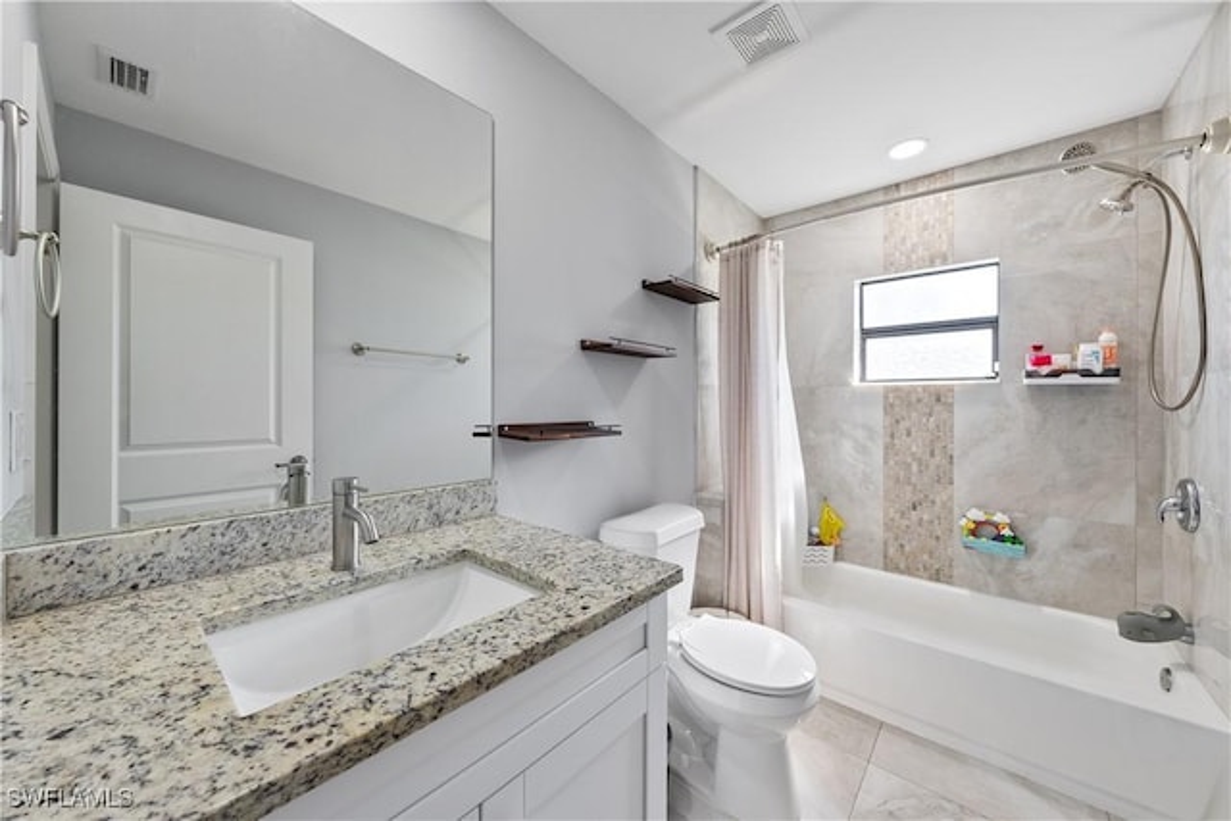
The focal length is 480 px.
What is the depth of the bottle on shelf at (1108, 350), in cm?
192.0
